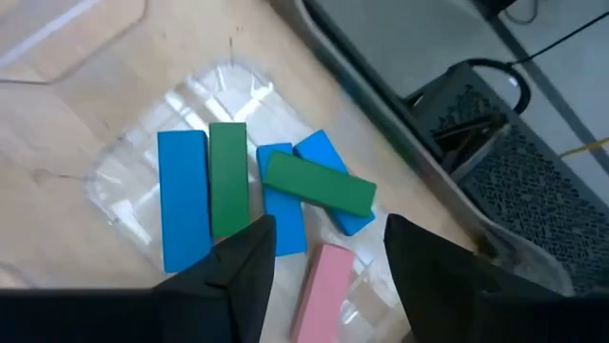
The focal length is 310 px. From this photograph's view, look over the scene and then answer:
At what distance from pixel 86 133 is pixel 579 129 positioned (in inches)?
68.09

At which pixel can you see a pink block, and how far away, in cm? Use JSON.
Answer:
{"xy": [320, 282], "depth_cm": 21.0}

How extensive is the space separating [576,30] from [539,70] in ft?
0.892

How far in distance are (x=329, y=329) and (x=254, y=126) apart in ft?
0.497

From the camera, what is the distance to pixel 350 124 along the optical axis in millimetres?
241

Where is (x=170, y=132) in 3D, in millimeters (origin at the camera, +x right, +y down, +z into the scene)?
(-87, -26, 197)

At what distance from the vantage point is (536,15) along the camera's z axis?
131.0 cm

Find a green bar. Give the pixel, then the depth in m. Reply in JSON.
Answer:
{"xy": [228, 178], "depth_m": 0.201}

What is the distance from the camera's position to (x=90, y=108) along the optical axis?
205mm

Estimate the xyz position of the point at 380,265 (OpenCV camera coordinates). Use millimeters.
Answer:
(56, 71, 237)

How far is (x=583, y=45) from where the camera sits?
1365mm

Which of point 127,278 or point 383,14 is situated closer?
point 127,278

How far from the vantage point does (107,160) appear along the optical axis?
0.204 m

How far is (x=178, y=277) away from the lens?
0.062 meters

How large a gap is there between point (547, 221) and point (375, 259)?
54.7cm

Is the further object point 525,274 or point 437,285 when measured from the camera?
point 525,274

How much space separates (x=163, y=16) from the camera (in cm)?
21.8

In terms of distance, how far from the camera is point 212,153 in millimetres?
201

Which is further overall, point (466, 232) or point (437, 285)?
point (466, 232)

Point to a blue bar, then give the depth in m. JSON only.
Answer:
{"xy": [183, 198], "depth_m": 0.195}
